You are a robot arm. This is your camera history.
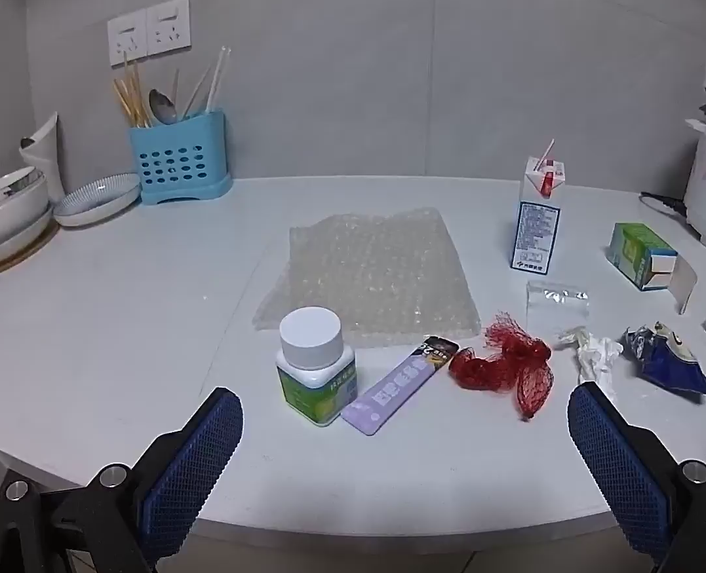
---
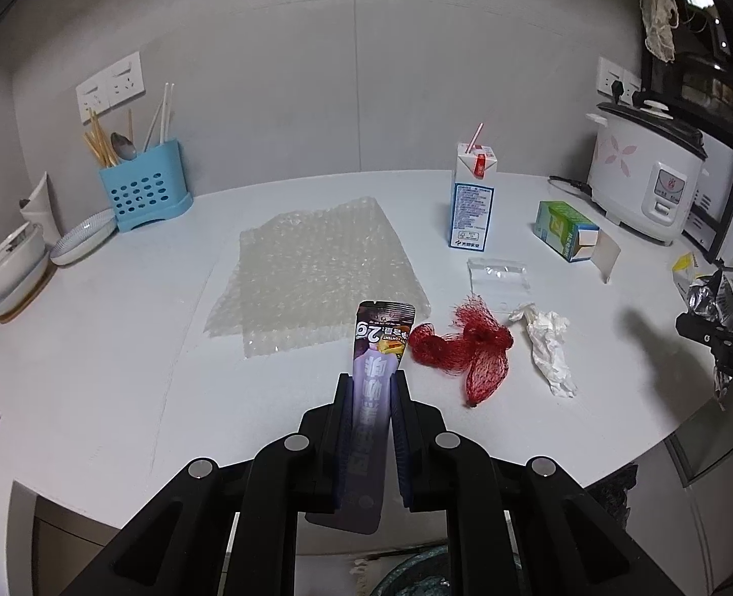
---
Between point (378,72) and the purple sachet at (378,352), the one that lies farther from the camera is point (378,72).
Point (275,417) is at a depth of 0.190 meters.
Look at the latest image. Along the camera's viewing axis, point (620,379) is 0.192 meters out.
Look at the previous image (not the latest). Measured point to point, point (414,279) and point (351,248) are 0.088 meters apart.
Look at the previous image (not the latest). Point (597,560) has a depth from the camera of 0.290 meters.
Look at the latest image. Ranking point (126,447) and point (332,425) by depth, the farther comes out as point (126,447).
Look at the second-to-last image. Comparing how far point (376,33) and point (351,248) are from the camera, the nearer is point (351,248).
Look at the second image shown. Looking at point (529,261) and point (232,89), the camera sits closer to point (529,261).
